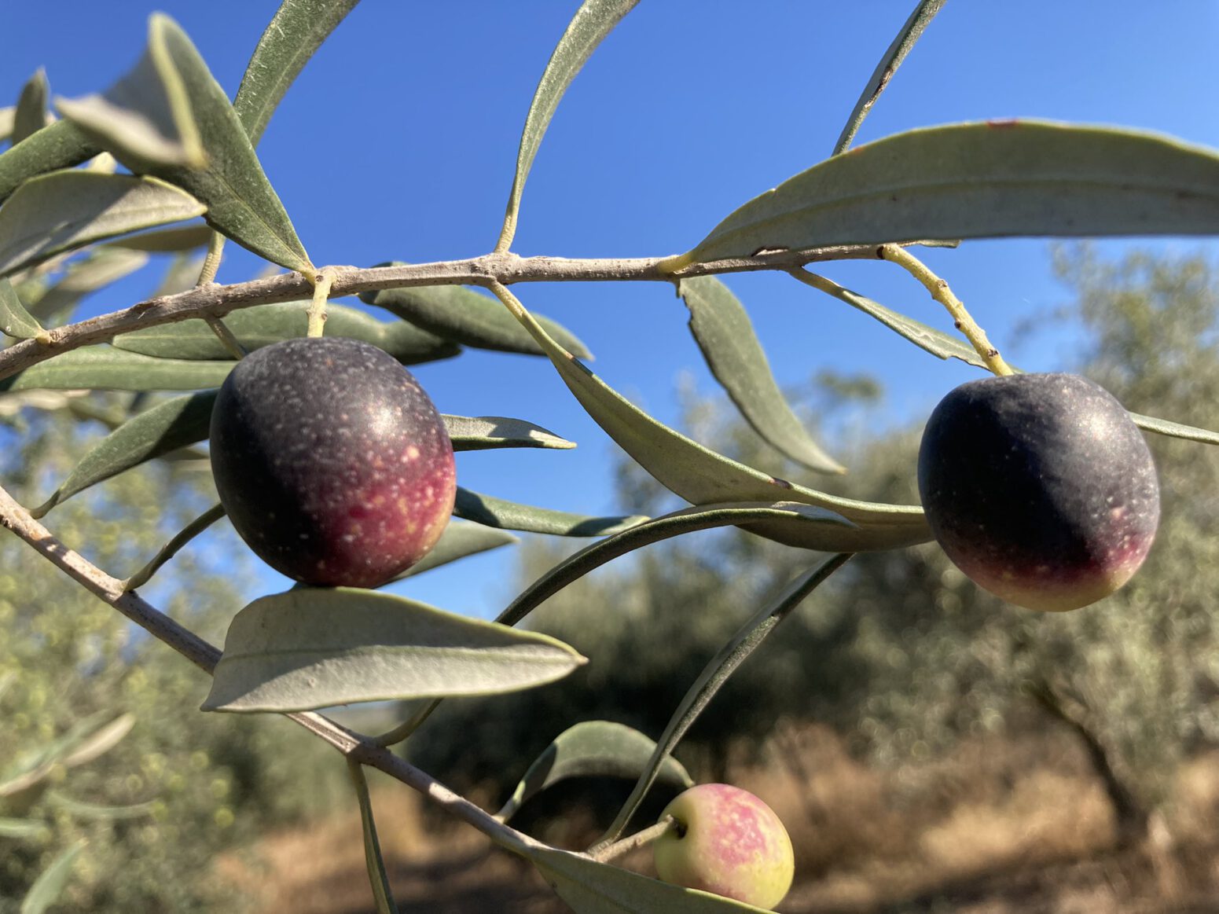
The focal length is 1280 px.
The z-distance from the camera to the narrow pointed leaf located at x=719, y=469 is 116 mm.
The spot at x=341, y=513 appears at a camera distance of 101 mm.
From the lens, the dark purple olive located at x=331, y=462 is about 102 mm away.
